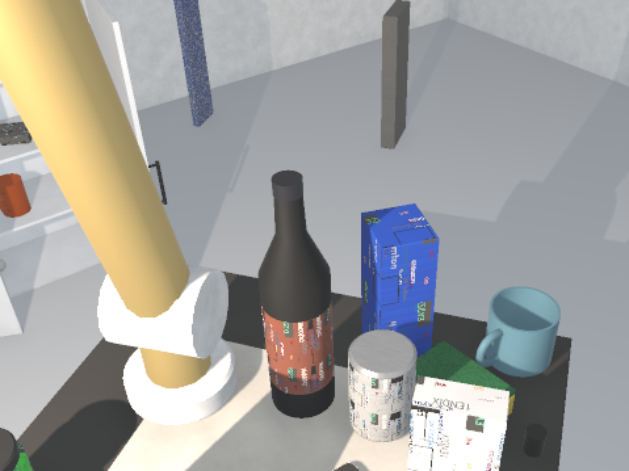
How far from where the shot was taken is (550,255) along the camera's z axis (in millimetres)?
2489

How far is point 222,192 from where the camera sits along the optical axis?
291.7 centimetres

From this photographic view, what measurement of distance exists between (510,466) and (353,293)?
1.604 metres

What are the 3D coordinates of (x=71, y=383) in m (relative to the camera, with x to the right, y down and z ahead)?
(-0.299, 0.183, 0.904)

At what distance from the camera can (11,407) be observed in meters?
2.037

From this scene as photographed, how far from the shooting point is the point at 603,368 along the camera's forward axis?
80.48 inches

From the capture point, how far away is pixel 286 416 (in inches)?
33.06

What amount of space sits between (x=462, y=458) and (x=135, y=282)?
355mm

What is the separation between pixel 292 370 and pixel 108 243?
0.807 ft

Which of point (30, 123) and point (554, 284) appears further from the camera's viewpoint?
point (554, 284)

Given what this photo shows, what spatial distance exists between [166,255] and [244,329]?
278 millimetres

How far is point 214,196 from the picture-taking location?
9.498 feet

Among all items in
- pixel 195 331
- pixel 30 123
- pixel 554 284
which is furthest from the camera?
pixel 554 284

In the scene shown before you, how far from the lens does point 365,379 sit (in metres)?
0.747

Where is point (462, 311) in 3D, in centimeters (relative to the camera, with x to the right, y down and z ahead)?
(47.1, 24.2, 227.1)

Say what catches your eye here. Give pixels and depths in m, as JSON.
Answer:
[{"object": "can", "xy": [381, 385], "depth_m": 0.744}, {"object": "box", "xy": [456, 450], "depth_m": 0.644}]

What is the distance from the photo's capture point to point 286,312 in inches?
29.25
